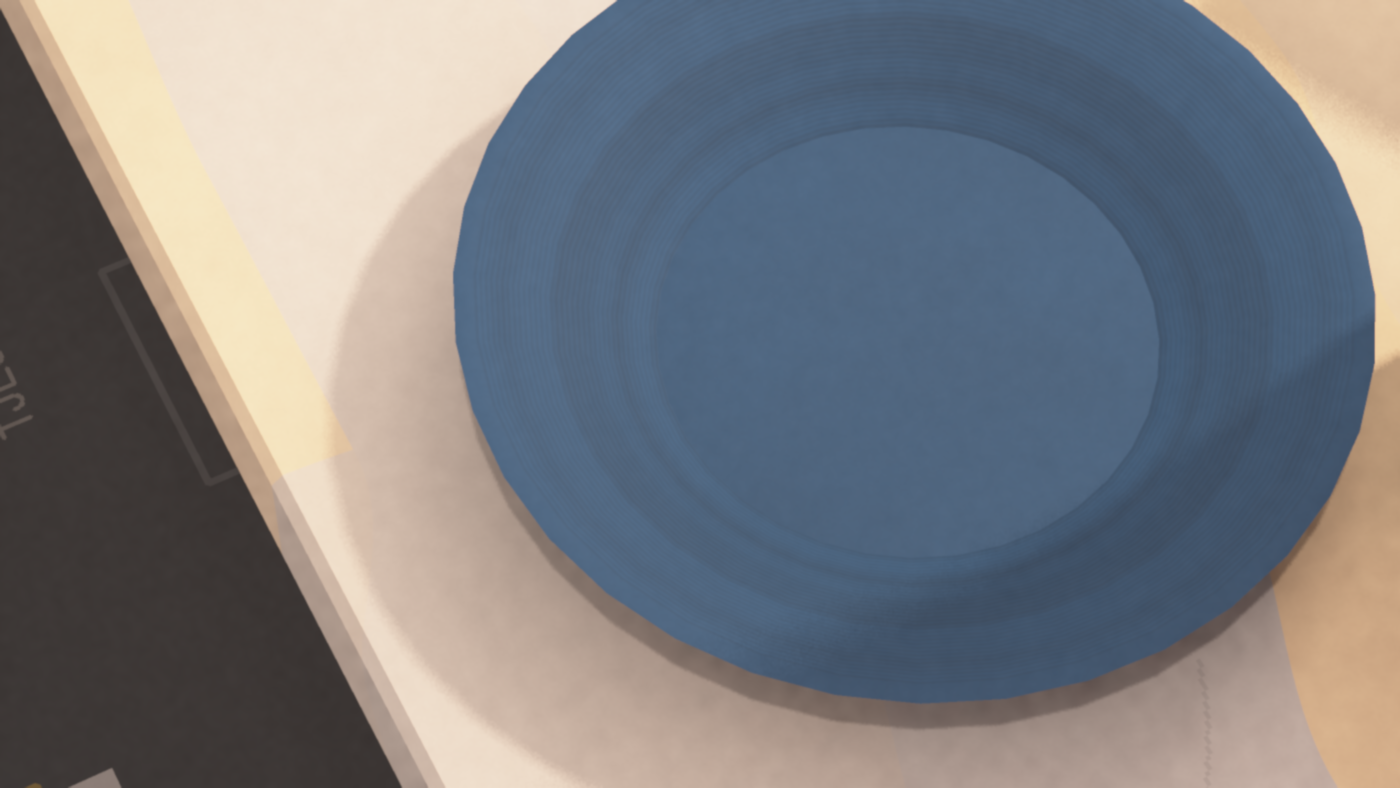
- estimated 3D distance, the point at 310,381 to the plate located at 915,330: 9.6 cm
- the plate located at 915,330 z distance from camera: 54.8 cm
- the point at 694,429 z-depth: 53.9 cm
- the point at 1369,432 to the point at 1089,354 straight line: 4.5 cm
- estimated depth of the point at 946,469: 53.6 cm
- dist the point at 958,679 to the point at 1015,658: 1.0 cm
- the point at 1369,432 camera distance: 54.5 cm
